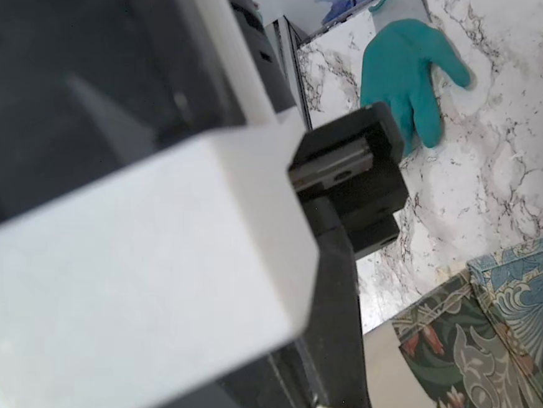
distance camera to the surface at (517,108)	0.390 m
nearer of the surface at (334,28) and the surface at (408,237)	the surface at (408,237)
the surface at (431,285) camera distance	0.381 m
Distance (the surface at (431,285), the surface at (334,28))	0.368 m
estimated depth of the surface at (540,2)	0.416 m
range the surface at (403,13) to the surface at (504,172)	0.240 m
